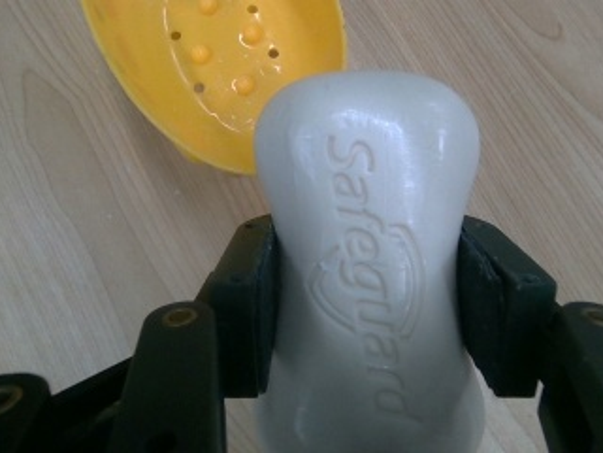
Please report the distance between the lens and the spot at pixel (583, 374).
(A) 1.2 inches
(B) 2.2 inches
(B) 2.2 inches
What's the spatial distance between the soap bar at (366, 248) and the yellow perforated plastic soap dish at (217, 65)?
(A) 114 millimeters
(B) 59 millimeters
(A) 114 millimeters
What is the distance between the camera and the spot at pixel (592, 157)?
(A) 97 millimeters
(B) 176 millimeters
(B) 176 millimeters
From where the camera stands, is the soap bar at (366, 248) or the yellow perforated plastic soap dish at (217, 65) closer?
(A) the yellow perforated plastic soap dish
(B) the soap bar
(B) the soap bar
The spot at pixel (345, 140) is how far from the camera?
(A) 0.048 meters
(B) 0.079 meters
(B) 0.079 meters
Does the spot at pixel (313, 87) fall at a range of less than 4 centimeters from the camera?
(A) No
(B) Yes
(A) No
